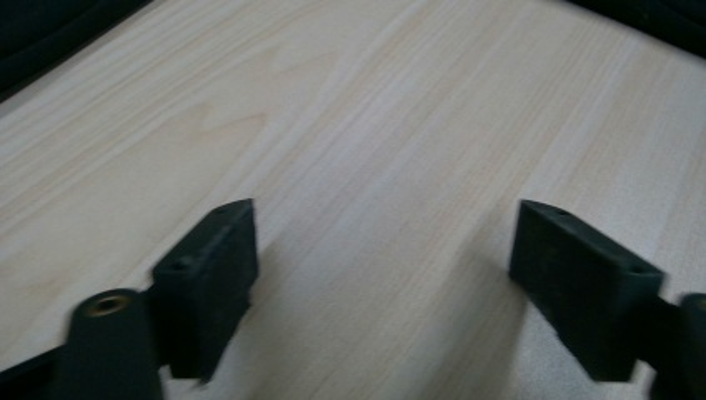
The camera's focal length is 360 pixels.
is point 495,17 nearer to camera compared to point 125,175 No
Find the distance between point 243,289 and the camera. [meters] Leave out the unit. 0.082
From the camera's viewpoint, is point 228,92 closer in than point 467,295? No
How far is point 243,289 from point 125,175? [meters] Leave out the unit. 0.072
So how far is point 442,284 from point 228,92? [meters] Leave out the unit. 0.105
